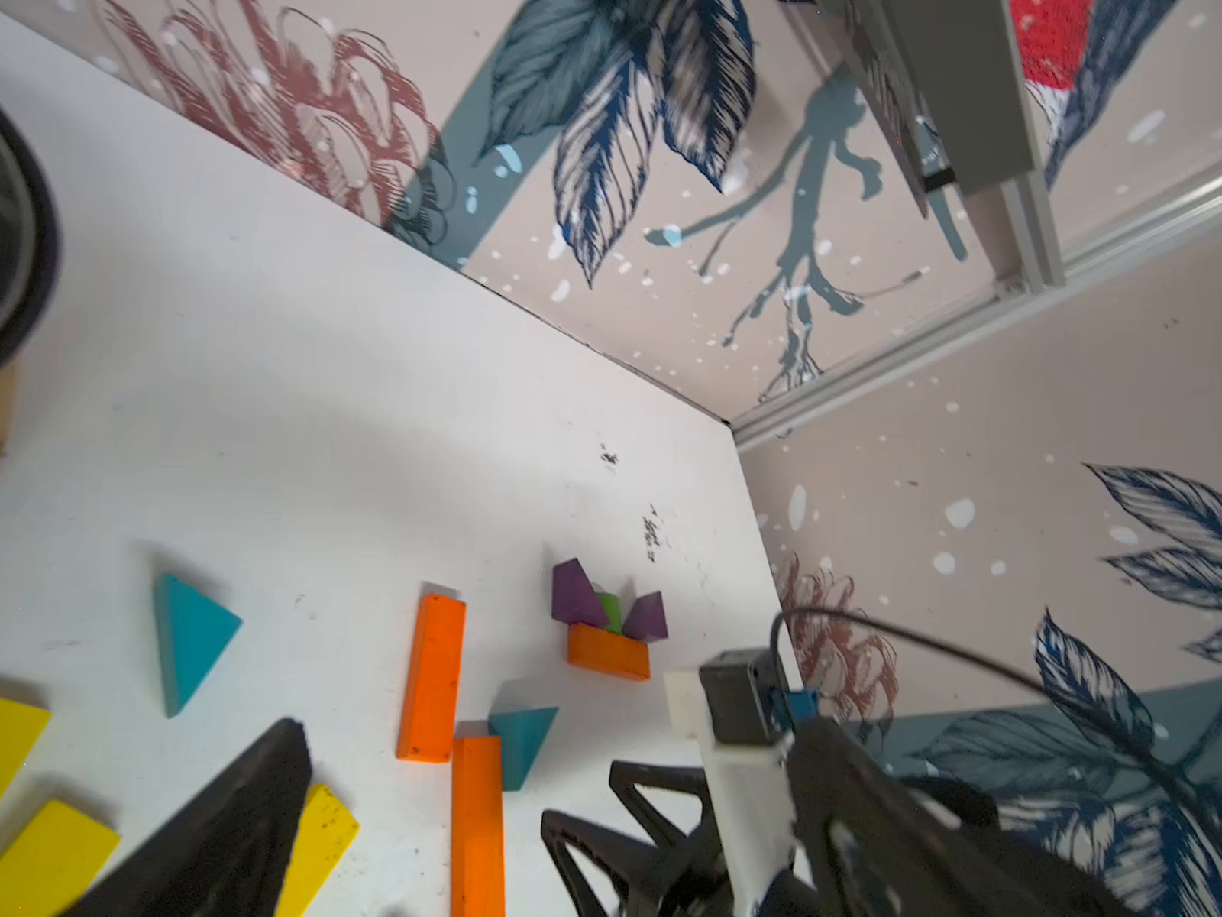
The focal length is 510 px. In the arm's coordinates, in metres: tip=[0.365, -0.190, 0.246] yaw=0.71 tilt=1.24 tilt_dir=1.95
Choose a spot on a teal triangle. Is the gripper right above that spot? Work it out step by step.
Teal triangle: at (196, 625)
Where the gripper would land: (193, 806)
Gap right in the image: about -0.030 m
Gap up in the image: about 0.062 m
Image right, in the arm's axes = (cos(yaw), sin(yaw)) = (cos(0.71), sin(0.71)) = (0.758, 0.652)
Image up, in the arm's axes = (-sin(yaw), cos(yaw)) = (-0.652, 0.758)
Move = gap right * image right + gap up * image up = -0.030 * (0.758, 0.652) + 0.062 * (-0.652, 0.758) = (-0.063, 0.027) m
Target = tip + move = (0.365, -0.190) + (-0.063, 0.027) = (0.302, -0.163) m
Distance to move = sqrt((-0.063)^2 + 0.027^2) = 0.069 m
Lined up (within 0.02 m)? 0.069 >= 0.02, so no
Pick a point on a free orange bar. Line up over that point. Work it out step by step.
Free orange bar: at (425, 737)
Where the gripper would land: (193, 806)
Gap right in the image: about 0.104 m
Gap up in the image: about 0.035 m
Image right, in the arm's axes = (cos(yaw), sin(yaw)) = (cos(0.71), sin(0.71)) = (0.758, 0.652)
Image up, in the arm's axes = (-sin(yaw), cos(yaw)) = (-0.652, 0.758)
Move = gap right * image right + gap up * image up = 0.104 * (0.758, 0.652) + 0.035 * (-0.652, 0.758) = (0.056, 0.094) m
Target = tip + move = (0.365, -0.190) + (0.056, 0.094) = (0.421, -0.096) m
Distance to move = sqrt(0.056^2 + 0.094^2) = 0.109 m
Lined up to begin with (within 0.02 m)? 0.109 >= 0.02, so no
